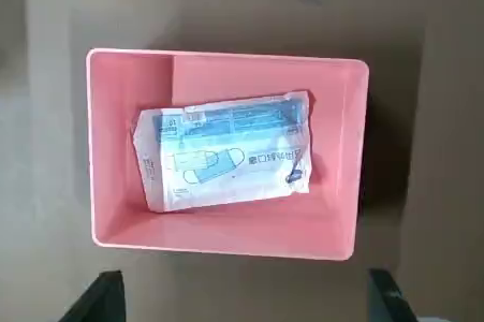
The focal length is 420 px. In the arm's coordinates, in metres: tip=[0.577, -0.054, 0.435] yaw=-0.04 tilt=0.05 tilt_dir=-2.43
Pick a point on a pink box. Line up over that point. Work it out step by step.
Pink box: pixel (311, 225)
Spot straight below the gripper: (277, 123)
Gap right in the picture ≈ 0.046 m
Gap up in the picture ≈ -0.144 m
Picture right, in the arm's axes = (cos(yaw), sin(yaw)) = (cos(-0.04), sin(-0.04)) = (0.999, -0.040)
Picture up, in the arm's axes = (-sin(yaw), cos(yaw)) = (0.040, 0.999)
Move = gap right × picture right + gap up × picture up = 0.046 × (0.999, -0.040) + (-0.144) × (0.040, 0.999) = (0.040, -0.146) m
New position = tip + move = (0.577, -0.054) + (0.040, -0.146) = (0.617, -0.200) m
Distance to move = √(0.040² + (-0.146)²) = 0.151 m
Lined up before moving (within 0.02 m)? 0.151 ≥ 0.02, so no
